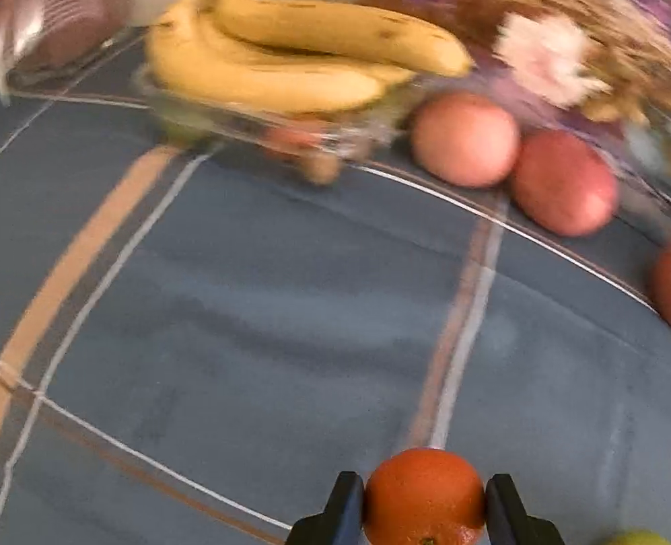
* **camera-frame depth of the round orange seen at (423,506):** 0.100 m.
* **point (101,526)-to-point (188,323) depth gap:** 0.061 m.
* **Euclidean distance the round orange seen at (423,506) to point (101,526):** 0.148 m.
